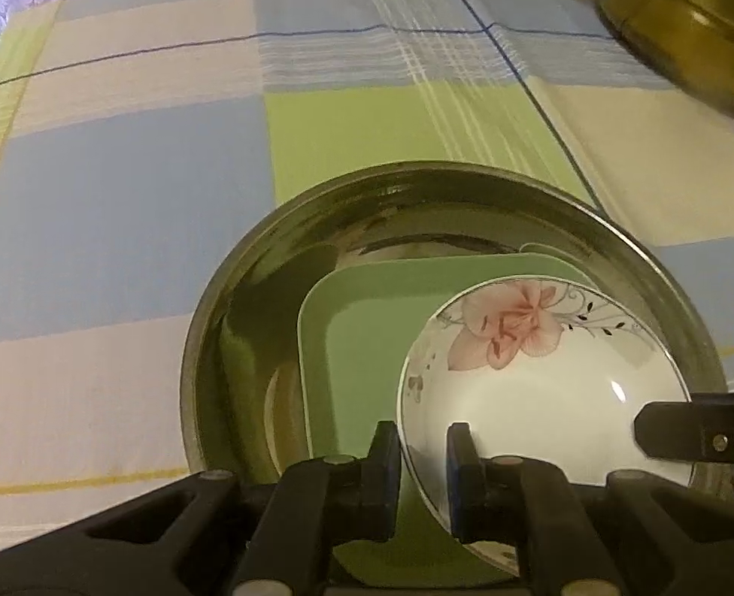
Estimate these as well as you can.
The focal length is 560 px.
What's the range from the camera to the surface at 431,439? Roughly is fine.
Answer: 17 cm.
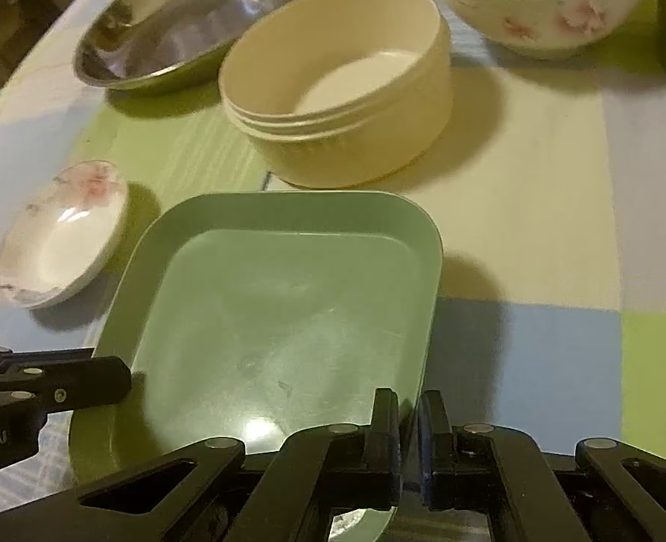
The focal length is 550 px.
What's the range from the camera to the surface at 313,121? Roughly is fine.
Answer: 23 cm.
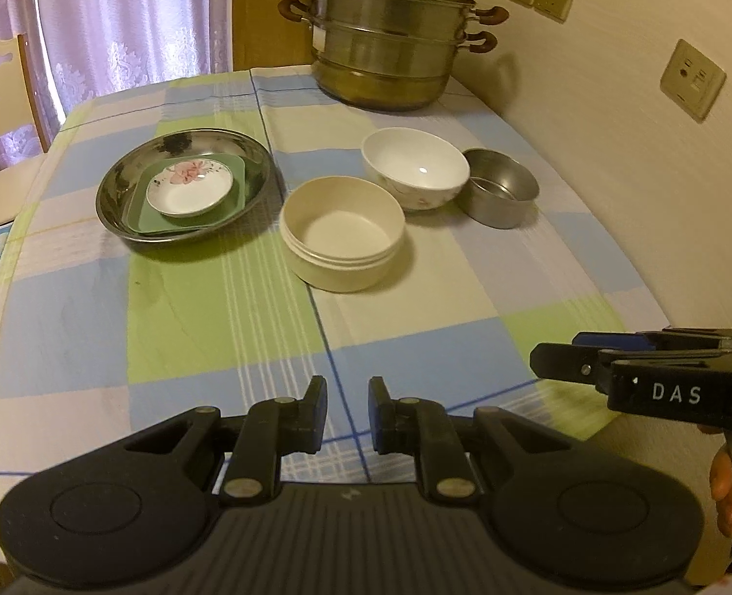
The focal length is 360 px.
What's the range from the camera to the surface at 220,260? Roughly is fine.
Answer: 35 cm.
